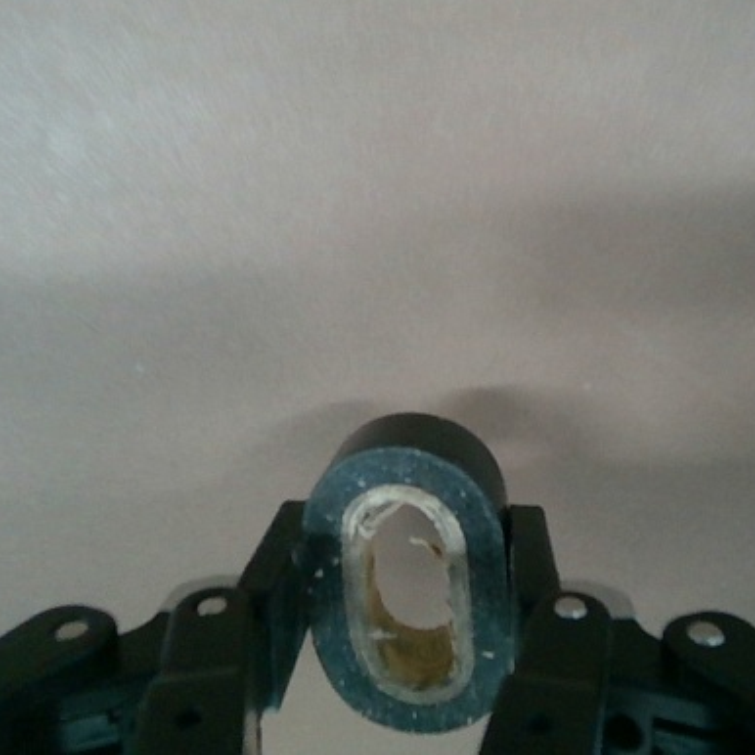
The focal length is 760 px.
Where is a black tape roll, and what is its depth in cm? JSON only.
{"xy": [409, 677], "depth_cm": 14.3}
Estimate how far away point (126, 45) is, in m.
0.17
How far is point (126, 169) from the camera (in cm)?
17.5
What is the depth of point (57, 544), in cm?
19.0
